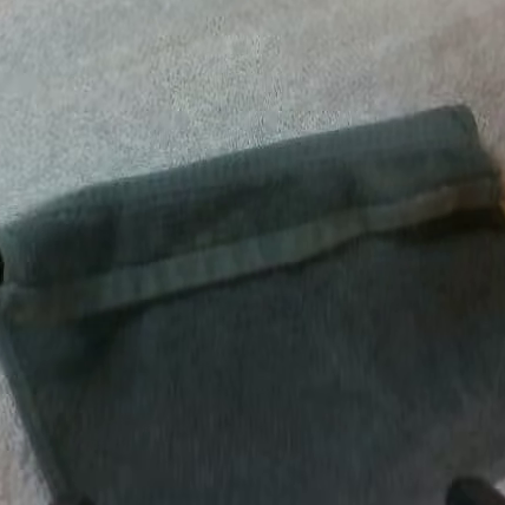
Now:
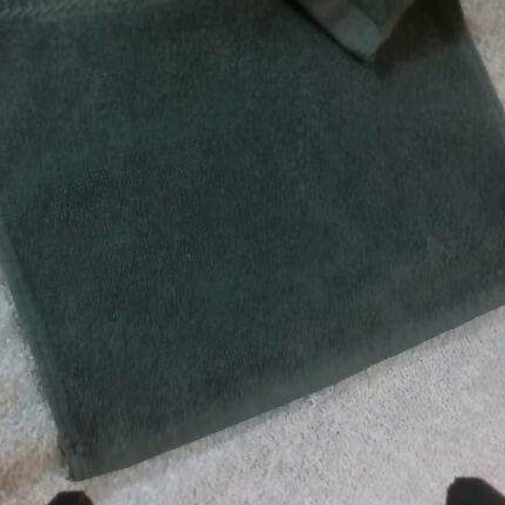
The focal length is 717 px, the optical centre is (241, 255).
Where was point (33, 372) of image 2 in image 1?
out of view
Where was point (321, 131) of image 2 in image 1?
[349, 293]
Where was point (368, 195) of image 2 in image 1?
[400, 355]
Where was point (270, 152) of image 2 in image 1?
[301, 320]
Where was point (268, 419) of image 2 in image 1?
out of view
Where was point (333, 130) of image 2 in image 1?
[361, 291]
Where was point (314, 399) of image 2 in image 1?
out of view
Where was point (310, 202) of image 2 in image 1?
[344, 368]
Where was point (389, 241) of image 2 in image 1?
[424, 401]
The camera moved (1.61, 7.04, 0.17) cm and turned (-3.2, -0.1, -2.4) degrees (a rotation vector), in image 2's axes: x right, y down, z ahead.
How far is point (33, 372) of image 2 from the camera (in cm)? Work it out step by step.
Match in image 1: out of view, so can't triangulate
Depth by eye ≈ 33.3 cm
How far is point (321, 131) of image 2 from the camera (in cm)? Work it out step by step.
Match in image 1: (349, 293)
Lens distortion: small
Corrected for the turn = (349, 293) rotated by (3.2, 0.1, 2.4) degrees = (349, 257)
Parallax in y = 257 - 131 = 126 px
Pixels from centre = 257 - 255 = 2 px
Depth = (focal length × move down - pixels from centre × move ahead) / parallax = (717 × 7.04 - 2 × 0.17) / 126 = (5047.68 - 0.34) / 126 = 5047.34 / 126 = 40.1 cm
